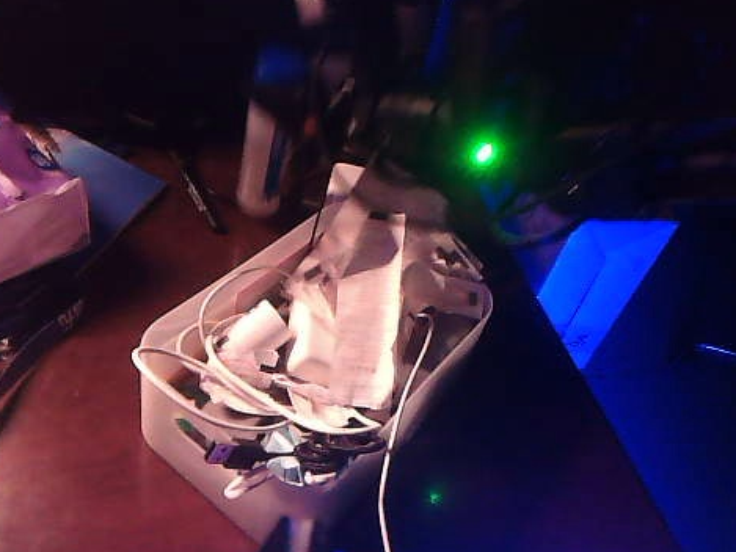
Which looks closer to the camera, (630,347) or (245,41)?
(245,41)

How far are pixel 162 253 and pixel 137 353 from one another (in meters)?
0.203

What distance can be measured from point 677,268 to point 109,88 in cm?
166.4

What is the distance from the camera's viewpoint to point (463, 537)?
0.476 metres

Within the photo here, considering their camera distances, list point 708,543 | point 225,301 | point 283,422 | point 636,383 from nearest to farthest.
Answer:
1. point 283,422
2. point 225,301
3. point 708,543
4. point 636,383

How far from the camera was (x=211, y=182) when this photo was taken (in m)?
0.670

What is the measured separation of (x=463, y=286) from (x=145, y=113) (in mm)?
394

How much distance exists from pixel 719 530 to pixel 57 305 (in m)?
1.375

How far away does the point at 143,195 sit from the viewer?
2.073 ft

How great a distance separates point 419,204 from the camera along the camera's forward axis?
500 millimetres

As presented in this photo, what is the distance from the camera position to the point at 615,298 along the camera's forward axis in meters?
0.803

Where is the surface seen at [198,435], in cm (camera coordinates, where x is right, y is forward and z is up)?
(-9.8, 41.9, -9.2)

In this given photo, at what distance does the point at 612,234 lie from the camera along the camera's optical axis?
0.726 metres

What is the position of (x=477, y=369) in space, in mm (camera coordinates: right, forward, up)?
(88, 576, -75)

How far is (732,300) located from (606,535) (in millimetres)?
1620

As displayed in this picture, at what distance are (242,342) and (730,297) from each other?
1.784 metres

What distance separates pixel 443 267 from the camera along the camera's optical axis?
50.7 cm

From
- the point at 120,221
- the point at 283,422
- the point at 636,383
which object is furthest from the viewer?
the point at 636,383

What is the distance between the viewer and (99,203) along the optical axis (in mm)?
610

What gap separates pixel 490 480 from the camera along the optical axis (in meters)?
0.510

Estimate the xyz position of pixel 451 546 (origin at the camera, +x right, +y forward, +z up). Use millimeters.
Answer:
(54, 470, -175)

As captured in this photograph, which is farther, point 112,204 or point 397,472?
point 112,204
